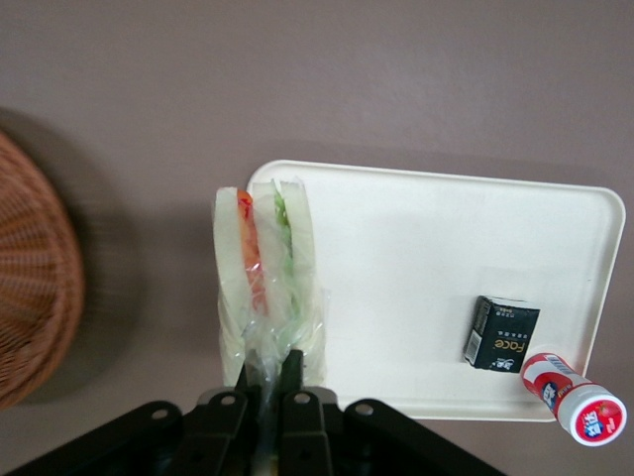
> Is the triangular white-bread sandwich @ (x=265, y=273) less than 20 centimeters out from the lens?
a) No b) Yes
b
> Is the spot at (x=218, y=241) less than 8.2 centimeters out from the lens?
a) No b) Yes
a
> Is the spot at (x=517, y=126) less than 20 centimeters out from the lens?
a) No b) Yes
a
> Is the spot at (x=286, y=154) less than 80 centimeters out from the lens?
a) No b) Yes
b
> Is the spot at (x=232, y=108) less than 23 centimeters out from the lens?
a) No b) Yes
a
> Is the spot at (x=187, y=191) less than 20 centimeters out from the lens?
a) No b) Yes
a
